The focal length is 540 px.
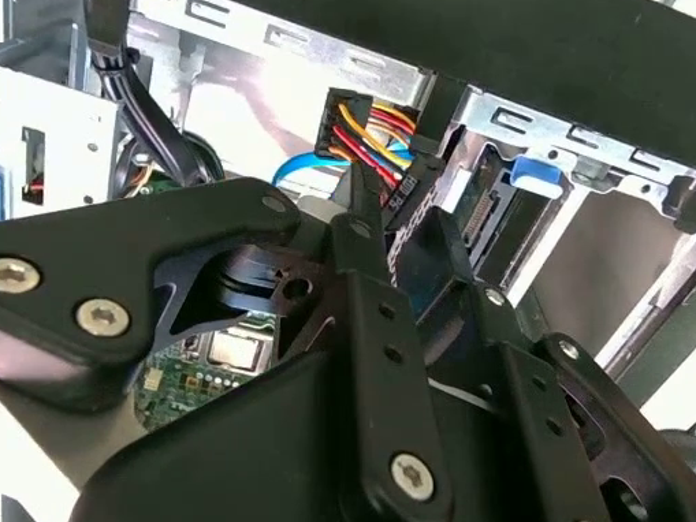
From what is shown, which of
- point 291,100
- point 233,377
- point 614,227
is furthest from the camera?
point 233,377

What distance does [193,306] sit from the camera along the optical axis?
0.344 feet

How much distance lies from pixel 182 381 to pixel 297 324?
0.35 metres

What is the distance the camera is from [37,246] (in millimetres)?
76

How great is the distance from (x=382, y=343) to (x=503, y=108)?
0.322 ft

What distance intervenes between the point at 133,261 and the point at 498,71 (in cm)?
11.1

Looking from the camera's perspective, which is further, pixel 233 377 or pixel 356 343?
pixel 233 377

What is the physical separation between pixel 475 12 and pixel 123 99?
0.13 meters

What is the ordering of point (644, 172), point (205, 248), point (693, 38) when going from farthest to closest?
point (644, 172) → point (693, 38) → point (205, 248)

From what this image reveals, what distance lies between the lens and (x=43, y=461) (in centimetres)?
6.4

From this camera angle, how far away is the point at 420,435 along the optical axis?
73 mm

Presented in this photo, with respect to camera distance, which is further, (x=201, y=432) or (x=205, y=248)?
(x=205, y=248)

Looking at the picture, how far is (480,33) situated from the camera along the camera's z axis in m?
0.14

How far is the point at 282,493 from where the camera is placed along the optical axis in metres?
0.07

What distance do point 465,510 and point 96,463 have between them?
4.8cm

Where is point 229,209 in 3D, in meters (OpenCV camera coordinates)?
(-0.023, -0.010, 0.103)

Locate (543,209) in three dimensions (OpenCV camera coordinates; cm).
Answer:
(7.0, -1.8, 19.2)

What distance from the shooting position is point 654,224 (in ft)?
0.74

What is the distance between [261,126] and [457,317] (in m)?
0.25

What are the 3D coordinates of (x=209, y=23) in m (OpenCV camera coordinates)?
(-0.037, -0.064, 0.145)

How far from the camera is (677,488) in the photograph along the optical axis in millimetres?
91

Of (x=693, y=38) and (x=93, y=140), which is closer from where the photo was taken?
(x=693, y=38)

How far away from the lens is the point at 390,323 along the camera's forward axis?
0.09 metres
